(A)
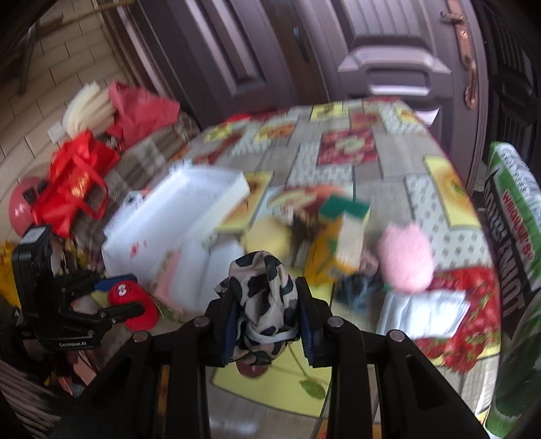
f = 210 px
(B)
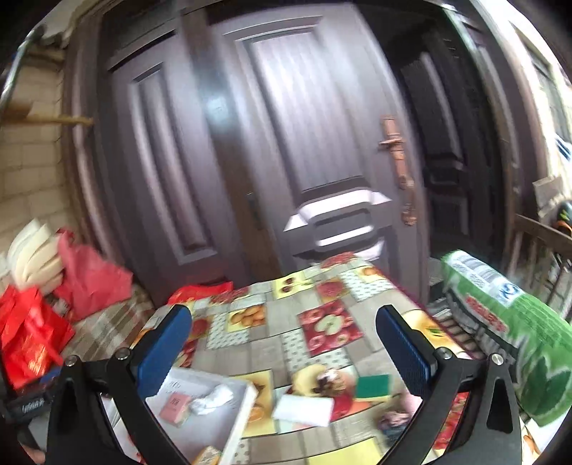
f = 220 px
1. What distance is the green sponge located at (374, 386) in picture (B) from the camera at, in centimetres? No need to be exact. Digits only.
27
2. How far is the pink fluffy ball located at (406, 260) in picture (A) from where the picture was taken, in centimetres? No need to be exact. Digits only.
16
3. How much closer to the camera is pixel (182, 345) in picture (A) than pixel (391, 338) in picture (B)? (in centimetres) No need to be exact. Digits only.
3
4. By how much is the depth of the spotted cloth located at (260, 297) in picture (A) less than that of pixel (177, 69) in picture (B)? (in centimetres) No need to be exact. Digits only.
61
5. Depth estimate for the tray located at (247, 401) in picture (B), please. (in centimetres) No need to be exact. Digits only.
30
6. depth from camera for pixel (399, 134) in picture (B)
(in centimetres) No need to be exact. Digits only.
84
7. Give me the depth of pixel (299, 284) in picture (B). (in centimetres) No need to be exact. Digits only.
69
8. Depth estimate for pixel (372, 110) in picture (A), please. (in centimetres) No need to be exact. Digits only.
45
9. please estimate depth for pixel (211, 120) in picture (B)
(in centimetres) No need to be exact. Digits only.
70
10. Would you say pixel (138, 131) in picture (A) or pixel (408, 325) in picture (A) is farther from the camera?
pixel (138, 131) in picture (A)
